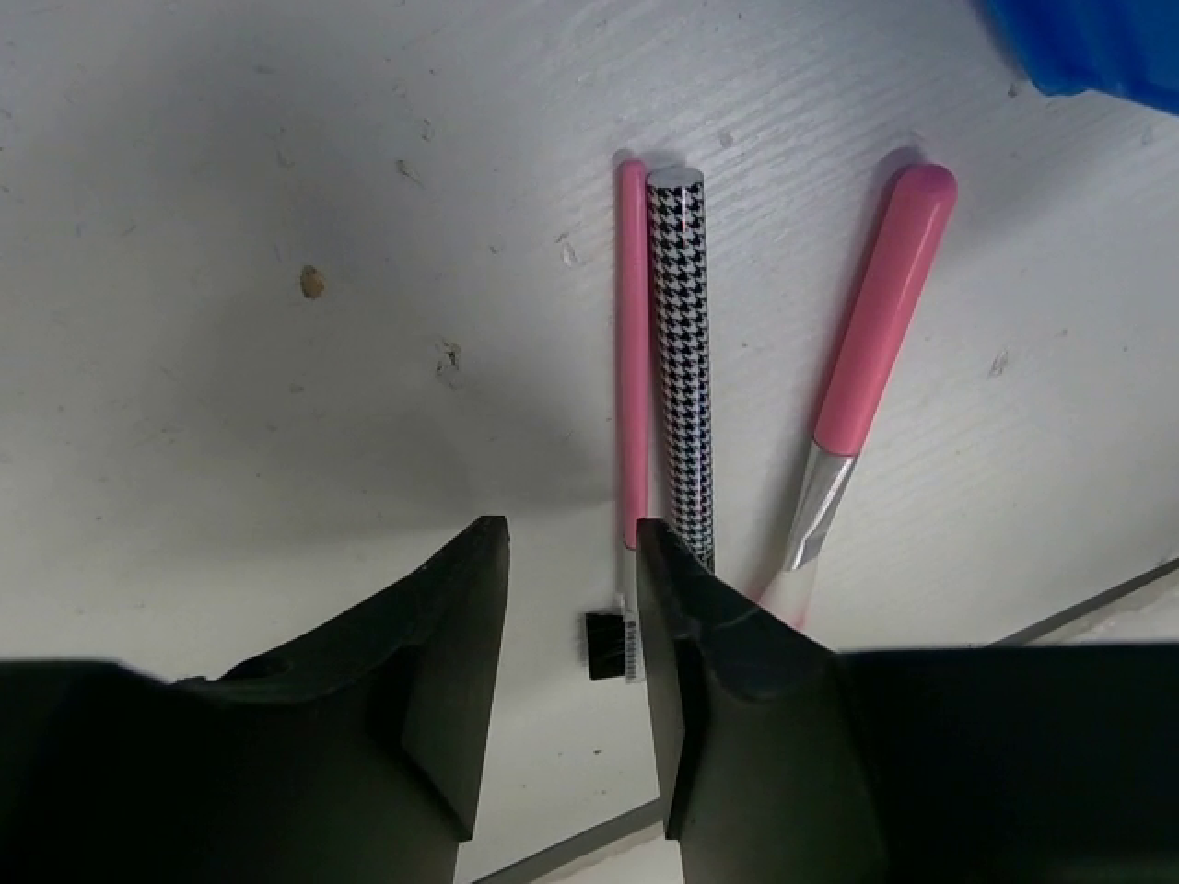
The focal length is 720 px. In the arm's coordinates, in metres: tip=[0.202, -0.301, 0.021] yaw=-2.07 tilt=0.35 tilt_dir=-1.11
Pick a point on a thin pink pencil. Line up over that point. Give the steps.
Thin pink pencil: at (632, 174)
Spot straight below the gripper: (559, 505)
Error right in the picture ≈ 0.015 m
Error up in the picture ≈ 0.069 m
Picture right, in the arm's axes = (cos(yaw), sin(yaw)) = (cos(-2.07), sin(-2.07)) = (-0.479, -0.878)
Picture up, in the arm's axes = (-sin(yaw), cos(yaw)) = (0.878, -0.479)
Move = error right × picture right + error up × picture up = 0.015 × (-0.479, -0.878) + 0.069 × (0.878, -0.479) = (0.053, -0.046) m
Target = tip + move = (0.202, -0.301) + (0.053, -0.046) = (0.255, -0.347) m
Distance to move = √(0.053² + (-0.046)²) = 0.070 m
Lined up already (within 0.02 m)? 0.070 ≥ 0.02, so no
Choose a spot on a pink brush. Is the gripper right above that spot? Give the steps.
Pink brush: at (918, 210)
Spot straight below the gripper: (559, 505)
Error right in the picture ≈ 0.064 m
Error up in the picture ≈ 0.061 m
Picture right, in the arm's axes = (cos(yaw), sin(yaw)) = (cos(-2.07), sin(-2.07)) = (-0.479, -0.878)
Picture up, in the arm's axes = (-sin(yaw), cos(yaw)) = (0.878, -0.479)
Move = error right × picture right + error up × picture up = 0.064 × (-0.479, -0.878) + 0.061 × (0.878, -0.479) = (0.023, -0.085) m
Target = tip + move = (0.202, -0.301) + (0.023, -0.085) = (0.225, -0.386) m
Distance to move = √(0.023² + (-0.085)²) = 0.088 m
Lined up (within 0.02 m)? 0.088 ≥ 0.02, so no
